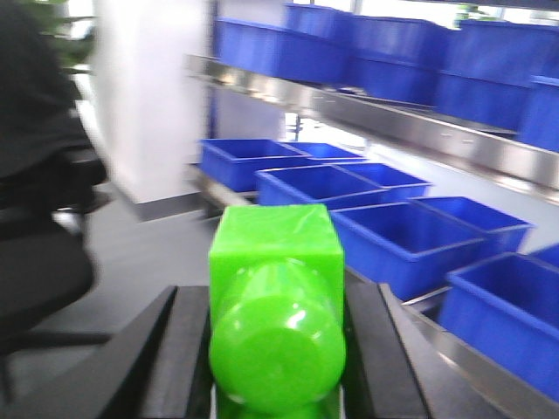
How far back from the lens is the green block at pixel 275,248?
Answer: 9.6cm
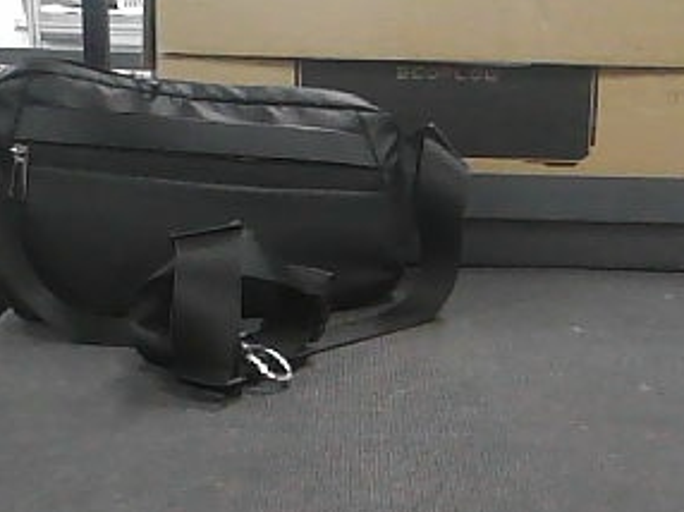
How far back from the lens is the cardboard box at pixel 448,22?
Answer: 91.9cm
